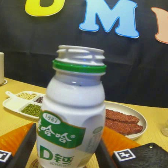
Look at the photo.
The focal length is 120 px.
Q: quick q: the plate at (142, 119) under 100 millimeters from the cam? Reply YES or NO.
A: NO
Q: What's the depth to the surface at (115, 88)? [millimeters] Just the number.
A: 683
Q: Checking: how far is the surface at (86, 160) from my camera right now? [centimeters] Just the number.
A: 10.2
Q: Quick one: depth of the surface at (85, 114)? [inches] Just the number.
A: 3.0
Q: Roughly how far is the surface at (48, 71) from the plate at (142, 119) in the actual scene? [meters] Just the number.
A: 0.584
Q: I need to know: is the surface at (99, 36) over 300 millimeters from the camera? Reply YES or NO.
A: YES
